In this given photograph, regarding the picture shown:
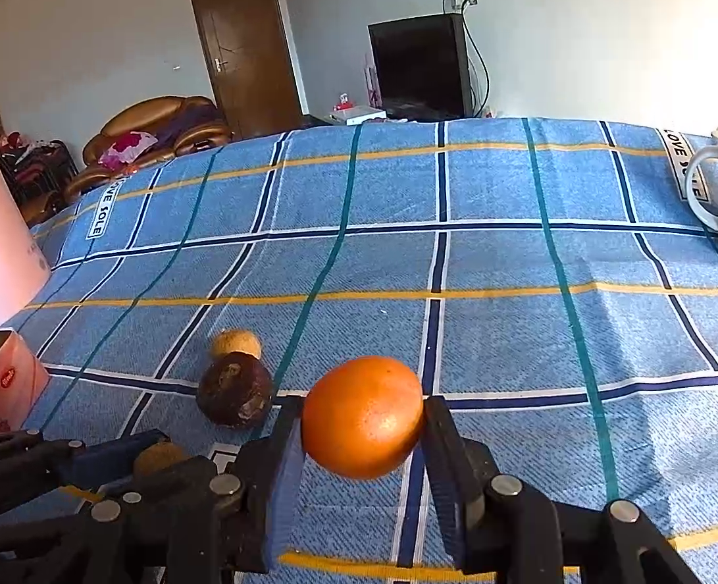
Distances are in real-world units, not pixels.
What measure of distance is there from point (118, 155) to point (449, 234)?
351.5 cm

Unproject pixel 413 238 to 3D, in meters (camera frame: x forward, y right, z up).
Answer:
(0.292, 0.040, 0.039)

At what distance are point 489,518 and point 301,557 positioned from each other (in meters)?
0.093

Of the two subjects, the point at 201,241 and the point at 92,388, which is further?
the point at 201,241

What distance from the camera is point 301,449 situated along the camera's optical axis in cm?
10.1

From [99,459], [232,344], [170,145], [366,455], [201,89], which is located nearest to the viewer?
[366,455]

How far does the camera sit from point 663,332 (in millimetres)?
176

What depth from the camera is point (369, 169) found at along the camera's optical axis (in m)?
0.337

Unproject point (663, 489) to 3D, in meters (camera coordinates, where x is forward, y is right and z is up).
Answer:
(0.109, 0.118, -0.075)

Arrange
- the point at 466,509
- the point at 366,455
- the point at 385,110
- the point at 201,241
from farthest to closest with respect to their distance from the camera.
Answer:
1. the point at 385,110
2. the point at 201,241
3. the point at 366,455
4. the point at 466,509

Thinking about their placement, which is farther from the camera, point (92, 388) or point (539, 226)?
point (539, 226)

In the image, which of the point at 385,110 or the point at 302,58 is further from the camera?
the point at 302,58

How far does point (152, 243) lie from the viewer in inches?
14.33

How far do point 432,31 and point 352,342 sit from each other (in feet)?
5.160

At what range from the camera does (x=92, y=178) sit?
274.9cm

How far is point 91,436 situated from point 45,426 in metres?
0.052

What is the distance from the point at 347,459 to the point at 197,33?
14.663ft

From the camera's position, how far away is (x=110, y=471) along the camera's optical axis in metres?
0.140

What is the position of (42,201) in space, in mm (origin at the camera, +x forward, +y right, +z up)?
(2576, -2665, 781)

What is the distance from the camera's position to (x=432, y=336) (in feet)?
0.697

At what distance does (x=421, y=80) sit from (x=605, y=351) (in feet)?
5.649

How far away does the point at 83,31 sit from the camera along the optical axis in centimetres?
270.4

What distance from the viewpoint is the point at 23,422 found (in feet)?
0.655
